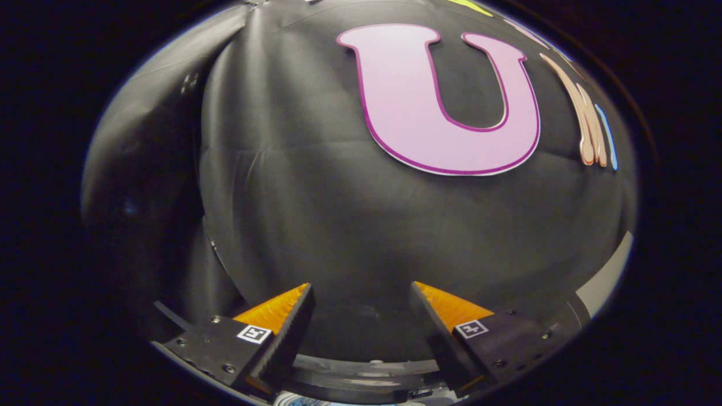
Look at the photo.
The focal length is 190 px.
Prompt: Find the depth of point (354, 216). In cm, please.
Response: ~21.3 centimeters

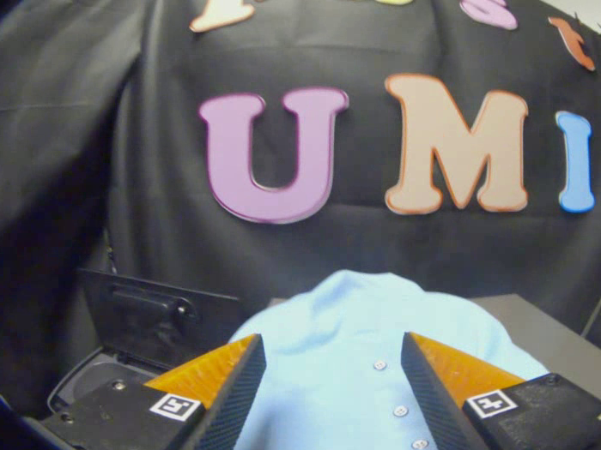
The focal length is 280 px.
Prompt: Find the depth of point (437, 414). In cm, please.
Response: ~7.2 centimeters

